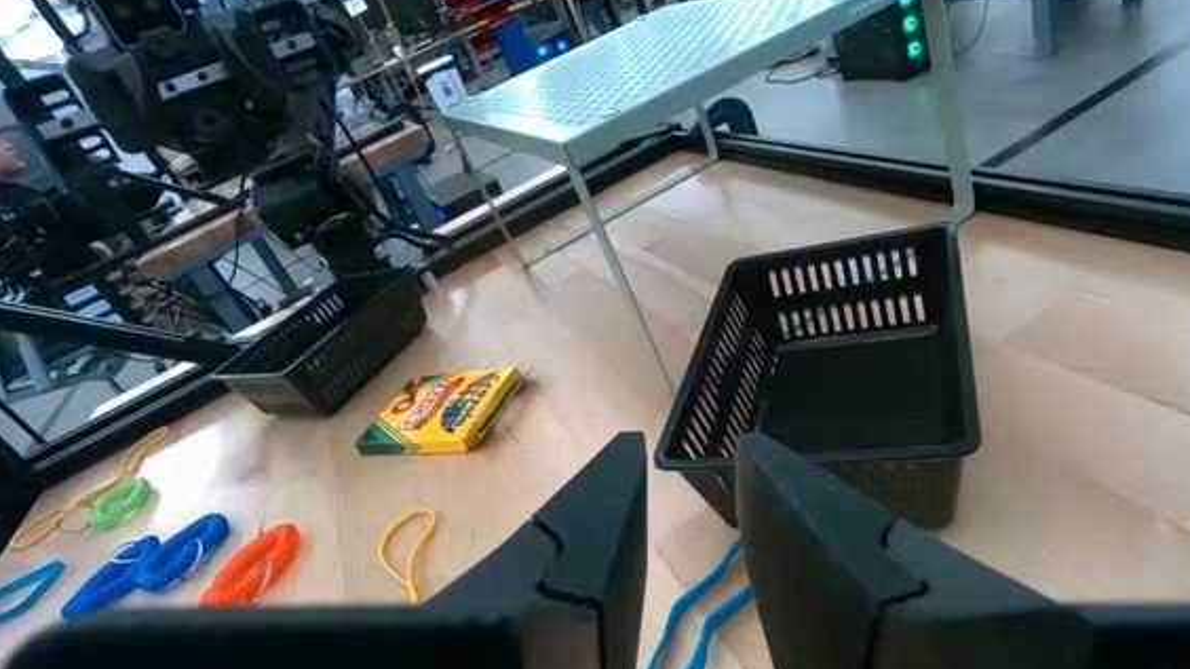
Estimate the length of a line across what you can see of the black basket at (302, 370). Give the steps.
True size ≈ 16.0 cm
Edges: (256, 405), (416, 285)
Size in pixels = √((416 − 256)² + (405 − 285)²) = 200 px
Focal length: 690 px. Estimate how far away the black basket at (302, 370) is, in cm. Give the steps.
Depth = focal length × true size ÷ size in pixels = 690 × 16.0 ÷ 200 = 55.2 cm
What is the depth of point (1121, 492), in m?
0.238
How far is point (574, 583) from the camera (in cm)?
6.1
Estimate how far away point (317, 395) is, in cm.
52.0
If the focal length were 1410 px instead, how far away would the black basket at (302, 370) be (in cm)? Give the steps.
Depth = focal length × true size ÷ size in pixels = 1410 × 16.0 ÷ 200 = 112.8 cm
